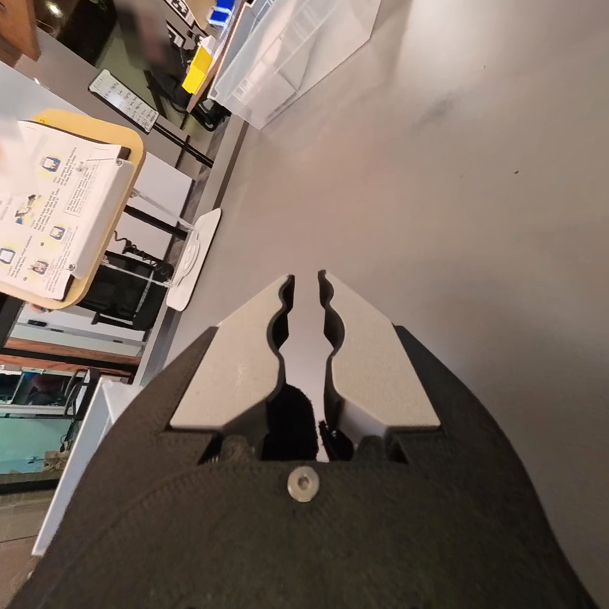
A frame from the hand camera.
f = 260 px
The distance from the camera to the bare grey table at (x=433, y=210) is 18.3 cm.
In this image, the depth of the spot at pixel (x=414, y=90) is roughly 23.4 cm.
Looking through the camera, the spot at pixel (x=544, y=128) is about 14.7 cm away.
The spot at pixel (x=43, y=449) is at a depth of 373.3 cm.
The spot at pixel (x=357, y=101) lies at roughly 29.5 cm from the camera.
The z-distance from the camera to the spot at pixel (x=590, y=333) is 11.1 cm.
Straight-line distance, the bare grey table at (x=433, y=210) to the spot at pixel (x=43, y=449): 559.5 cm.
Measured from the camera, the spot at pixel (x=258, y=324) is 9.6 cm away.
